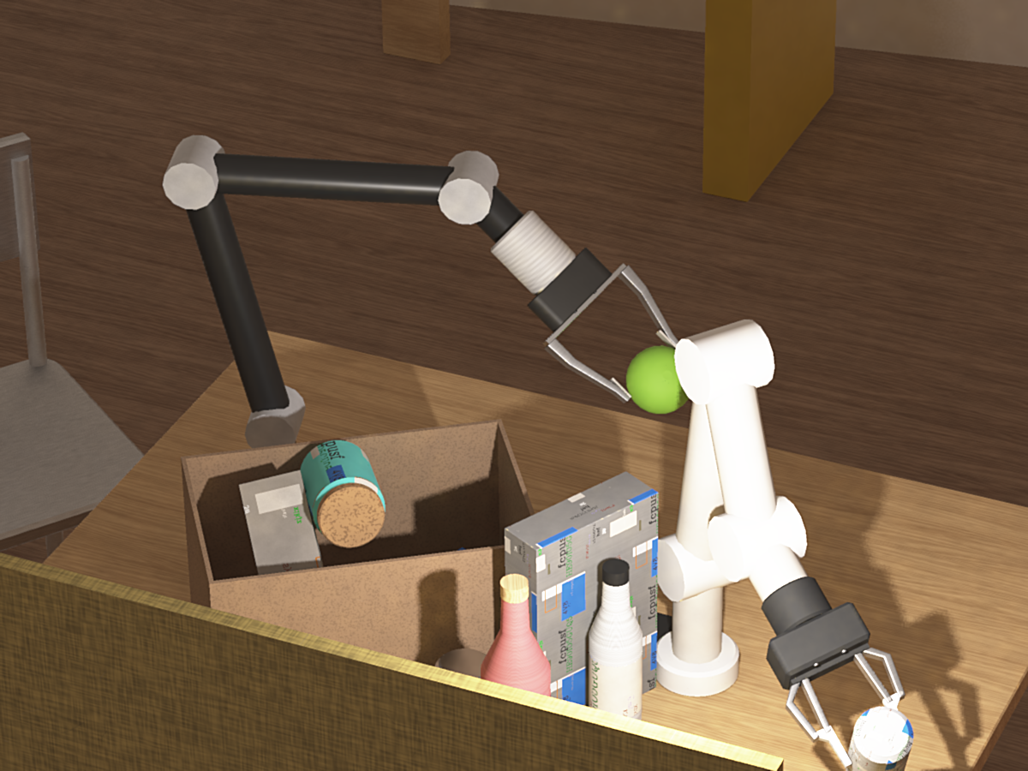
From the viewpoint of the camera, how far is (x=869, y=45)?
25.418 feet

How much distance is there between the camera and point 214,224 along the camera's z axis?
4.55m

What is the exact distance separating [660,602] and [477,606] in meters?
0.33

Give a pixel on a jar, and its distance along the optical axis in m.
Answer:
[343, 493], 4.400 m

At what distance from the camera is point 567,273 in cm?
458.8

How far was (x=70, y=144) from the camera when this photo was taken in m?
7.46

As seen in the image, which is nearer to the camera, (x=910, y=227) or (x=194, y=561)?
(x=194, y=561)

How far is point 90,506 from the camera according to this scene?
5.61 metres

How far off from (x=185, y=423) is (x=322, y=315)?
6.453 ft

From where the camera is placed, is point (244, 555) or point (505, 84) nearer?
point (244, 555)

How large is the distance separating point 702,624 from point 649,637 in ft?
0.20

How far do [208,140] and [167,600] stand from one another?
0.90m

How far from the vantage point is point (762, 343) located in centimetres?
420.5

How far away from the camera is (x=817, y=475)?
4.85m

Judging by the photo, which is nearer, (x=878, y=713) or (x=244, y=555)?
(x=878, y=713)

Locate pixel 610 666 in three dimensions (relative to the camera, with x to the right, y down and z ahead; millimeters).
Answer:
(108, 315, 4328)

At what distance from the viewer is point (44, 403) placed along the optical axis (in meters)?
5.84

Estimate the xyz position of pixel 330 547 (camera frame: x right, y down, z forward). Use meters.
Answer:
(-0.219, 0.193, 4.608)
